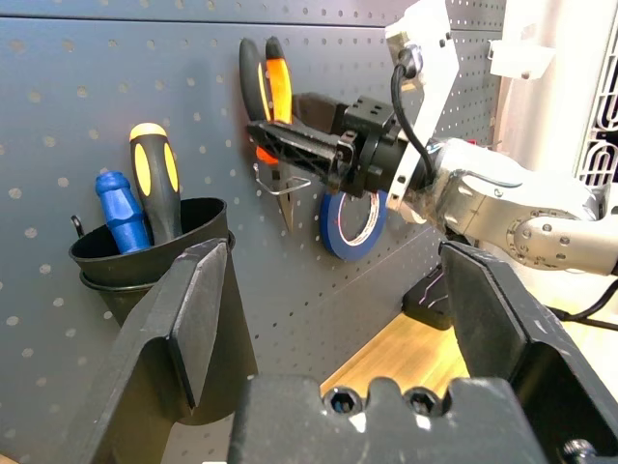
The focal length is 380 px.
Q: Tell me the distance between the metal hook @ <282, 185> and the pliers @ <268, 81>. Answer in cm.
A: Roughly 8.7 centimeters
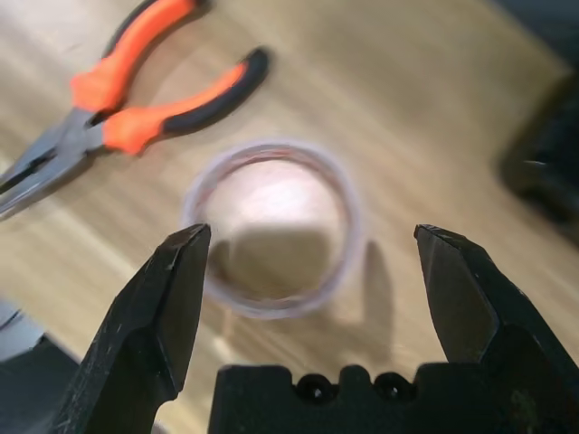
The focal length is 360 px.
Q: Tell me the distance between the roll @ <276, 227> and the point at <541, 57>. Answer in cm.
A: Roughly 16.8 centimeters
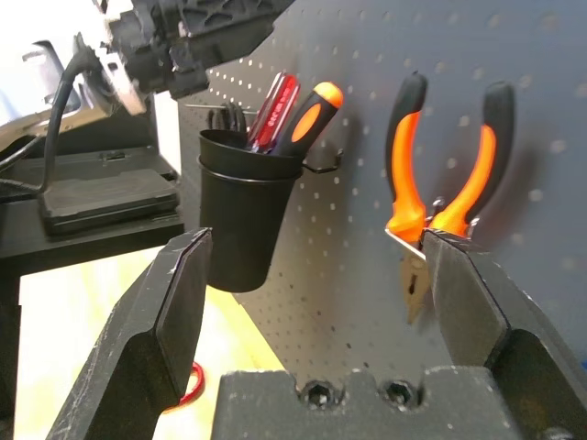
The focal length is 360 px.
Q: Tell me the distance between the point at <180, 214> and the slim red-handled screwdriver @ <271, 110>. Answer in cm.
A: Roughly 81.3 centimeters
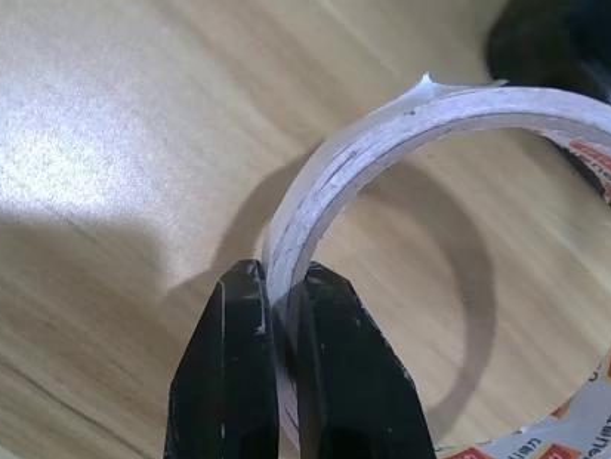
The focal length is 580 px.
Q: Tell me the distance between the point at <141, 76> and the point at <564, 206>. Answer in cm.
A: Roughly 12.7 centimeters
